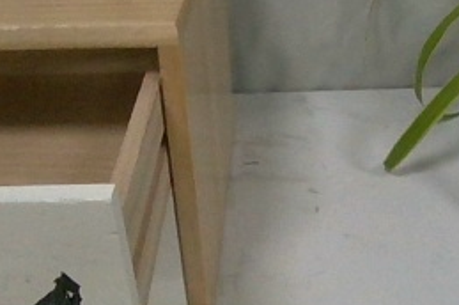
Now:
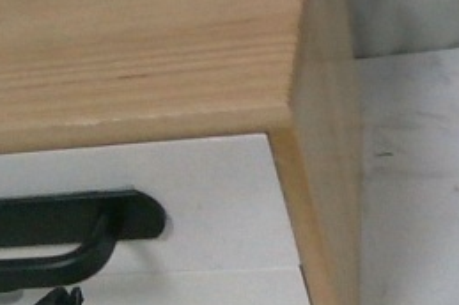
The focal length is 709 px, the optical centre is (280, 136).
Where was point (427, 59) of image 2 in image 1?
[295, 97]
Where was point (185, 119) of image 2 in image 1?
[90, 30]
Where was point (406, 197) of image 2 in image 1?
[268, 195]
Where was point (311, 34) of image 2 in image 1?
[196, 2]
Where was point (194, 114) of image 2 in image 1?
[98, 25]
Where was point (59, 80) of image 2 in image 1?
out of view
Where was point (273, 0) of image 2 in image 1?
out of view
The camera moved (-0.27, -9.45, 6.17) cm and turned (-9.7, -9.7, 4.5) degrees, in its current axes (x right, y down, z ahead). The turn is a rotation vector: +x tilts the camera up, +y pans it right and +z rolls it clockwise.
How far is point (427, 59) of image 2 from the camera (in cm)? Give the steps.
Same point in image 1: (295, 97)
Lens distortion: small
Without the rotation = (295, 97) rotated by (9.7, 9.7, -4.5) degrees = (411, -34)
Shift in y = -34 - 59 = -93 px
Pixels from centre = -34 - 136 = -170 px
Depth = (focal length * move down - pixels from centre * move ahead) / shift = (709 * (-9.45) - (-170) * 6.17) / (-93) = (-6700.05 - (-1048.9)) / (-93) = -5651.15 / (-93) = 60.8 cm
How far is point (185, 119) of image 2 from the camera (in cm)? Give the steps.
Same point in image 1: (90, 30)
Lens distortion: small
Without the rotation = (90, 30) rotated by (9.7, 9.7, -4.5) degrees = (197, -81)
Shift in y = -81 - 119 = -200 px
Pixels from centre = -81 - 136 = -217 px
Depth = (focal length * move down - pixels from centre * move ahead) / shift = (709 * (-9.45) - (-217) * 6.17) / (-200) = (-6700.05 - (-1338.89)) / (-200) = -5361.16 / (-200) = 26.8 cm
